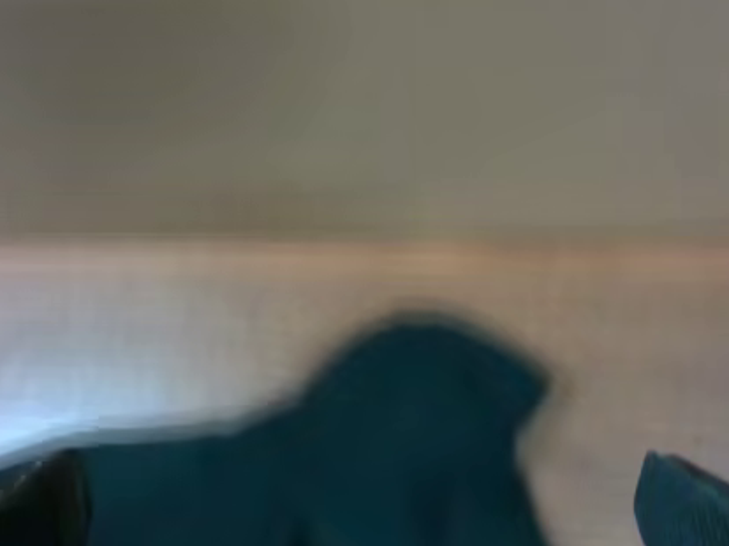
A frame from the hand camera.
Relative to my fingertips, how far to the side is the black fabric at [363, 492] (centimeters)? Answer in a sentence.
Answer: With respect to the gripper tips, the lateral displacement of the black fabric at [363, 492] is 0.5cm to the left.
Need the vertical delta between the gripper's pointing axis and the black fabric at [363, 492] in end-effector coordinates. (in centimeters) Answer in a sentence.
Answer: In the wrist view, the vertical jog that puts the tool tip in line with the black fabric at [363, 492] is 11.7cm down.
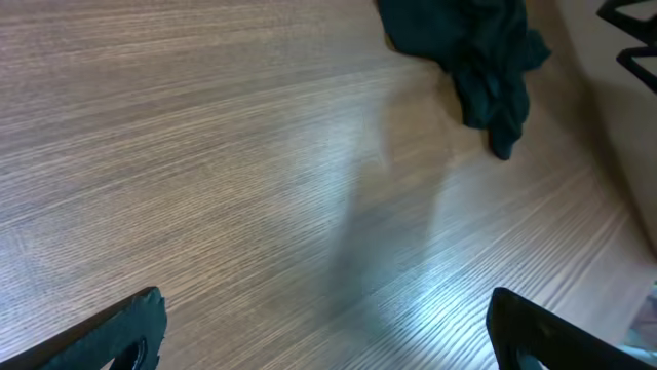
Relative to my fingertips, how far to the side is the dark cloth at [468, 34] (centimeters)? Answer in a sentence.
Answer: With respect to the gripper tips, the lateral displacement of the dark cloth at [468, 34] is 18.0cm to the right.
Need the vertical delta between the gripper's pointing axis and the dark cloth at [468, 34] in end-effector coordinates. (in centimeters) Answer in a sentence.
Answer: In the wrist view, the vertical jog that puts the tool tip in line with the dark cloth at [468, 34] is 5.9cm up.
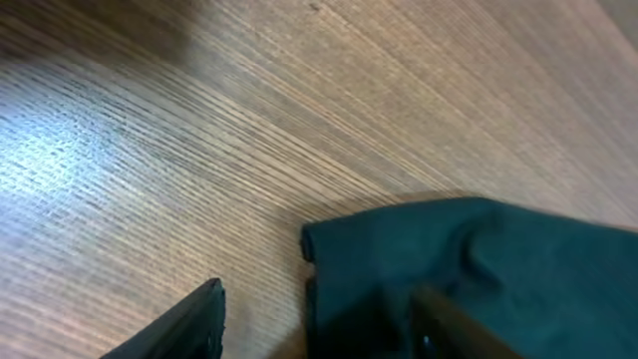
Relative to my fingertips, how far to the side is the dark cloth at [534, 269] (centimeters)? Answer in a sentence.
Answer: With respect to the gripper tips, the lateral displacement of the dark cloth at [534, 269] is 13.4cm to the right.
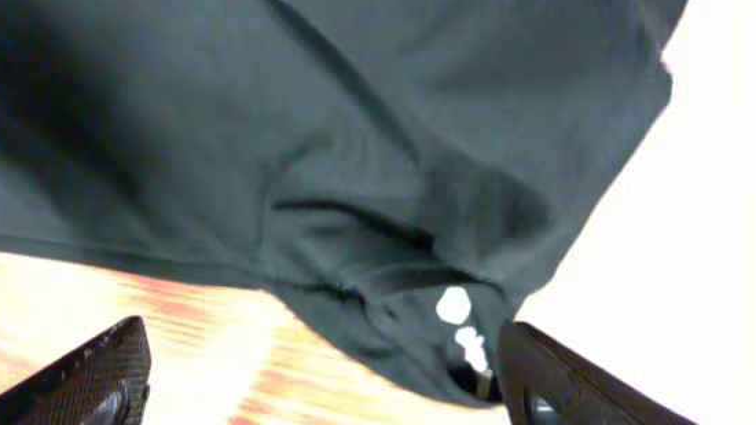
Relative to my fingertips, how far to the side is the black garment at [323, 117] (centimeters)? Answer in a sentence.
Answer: With respect to the gripper tips, the lateral displacement of the black garment at [323, 117] is 0.5cm to the left.
